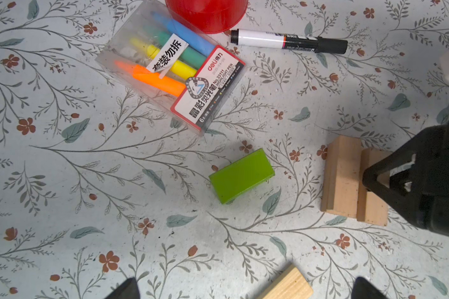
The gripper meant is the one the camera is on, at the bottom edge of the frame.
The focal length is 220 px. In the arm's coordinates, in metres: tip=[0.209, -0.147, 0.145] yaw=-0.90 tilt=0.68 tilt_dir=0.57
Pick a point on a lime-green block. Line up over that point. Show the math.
Lime-green block: pixel (247, 172)
Going straight down, the gripper lands at: (231, 247)
Offset right in the picture ≈ 0.015 m
Offset up in the picture ≈ 0.070 m
Picture right, in the arm's axes = (cos(yaw), sin(yaw)) = (cos(-0.90), sin(-0.90)) = (0.622, -0.783)
Picture up, in the arm's axes = (-sin(yaw), cos(yaw)) = (0.783, 0.622)
Move = offset right * picture right + offset up * picture up = 0.015 * (0.622, -0.783) + 0.070 * (0.783, 0.622) = (0.064, 0.032) m
New position = tip + move = (0.209, -0.147) + (0.064, 0.032) = (0.273, -0.115) m
Distance to move = sqrt(0.064^2 + 0.032^2) = 0.072 m
Lined up before moving (within 0.02 m)? 0.072 >= 0.02, so no
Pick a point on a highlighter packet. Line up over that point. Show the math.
Highlighter packet: pixel (158, 55)
Going straight down, the gripper lands at: (231, 247)
Offset right in the picture ≈ -0.084 m
Offset up in the picture ≈ 0.194 m
Picture right, in the arm's axes = (cos(yaw), sin(yaw)) = (cos(-0.90), sin(-0.90)) = (0.622, -0.783)
Picture up, in the arm's axes = (-sin(yaw), cos(yaw)) = (0.783, 0.622)
Move = offset right * picture right + offset up * picture up = -0.084 * (0.622, -0.783) + 0.194 * (0.783, 0.622) = (0.100, 0.186) m
New position = tip + move = (0.209, -0.147) + (0.100, 0.186) = (0.309, 0.039) m
Distance to move = sqrt(0.100^2 + 0.186^2) = 0.211 m
Lined up before moving (within 0.02 m)? 0.211 >= 0.02, so no
